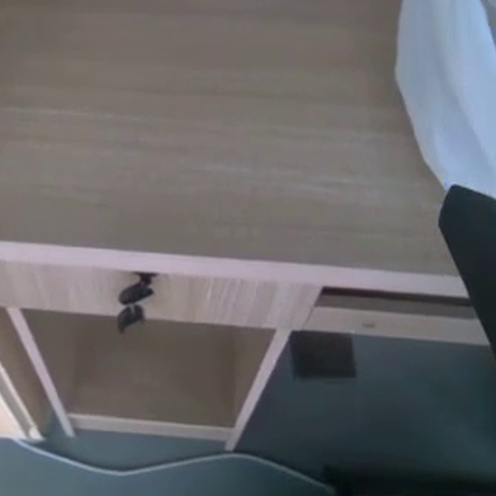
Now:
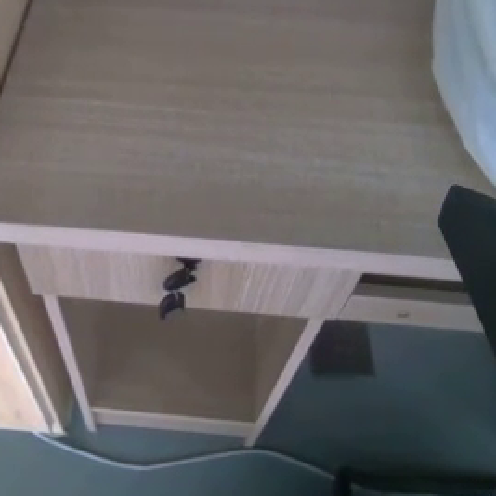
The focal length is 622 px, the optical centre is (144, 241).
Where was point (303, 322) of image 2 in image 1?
[271, 332]
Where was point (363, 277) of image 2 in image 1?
[324, 290]
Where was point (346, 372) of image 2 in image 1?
[329, 378]
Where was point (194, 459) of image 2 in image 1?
[173, 465]
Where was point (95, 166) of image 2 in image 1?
[48, 178]
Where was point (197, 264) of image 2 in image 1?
[153, 278]
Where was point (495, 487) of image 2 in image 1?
[477, 490]
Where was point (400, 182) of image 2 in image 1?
[360, 193]
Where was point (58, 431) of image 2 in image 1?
[36, 437]
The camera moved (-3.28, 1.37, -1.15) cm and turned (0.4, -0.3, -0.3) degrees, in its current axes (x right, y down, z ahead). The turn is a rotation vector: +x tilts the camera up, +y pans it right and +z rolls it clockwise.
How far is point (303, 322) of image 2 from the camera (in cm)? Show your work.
Match in image 1: (271, 332)
Lens distortion: small
Without the rotation = (271, 332) rotated by (-0.4, 0.3, 0.3) degrees = (274, 337)
Disparity in x = 274 - 303 = -29 px
Pixels from centre = 274 - 144 = 130 px
Depth = (focal length * move right - pixels from centre * move ahead) / disparity = (622 * (-3.28) - 130 * (-1.15)) / (-29) = (-2040.16 - (-149.5)) / (-29) = -1890.66 / (-29) = 65.2 cm
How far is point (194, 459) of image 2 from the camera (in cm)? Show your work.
Match in image 1: (173, 465)
Lens distortion: small
Without the rotation = (173, 465) rotated by (-0.4, 0.3, 0.3) degrees = (175, 470)
Disparity in x = 175 - 194 = -19 px
Pixels from centre = 175 - 144 = 31 px
Depth = (focal length * move right - pixels from centre * move ahead) / disparity = (622 * (-3.28) - 31 * (-1.15)) / (-19) = (-2040.16 - (-35.65)) / (-19) = -2004.51 / (-19) = 105.5 cm
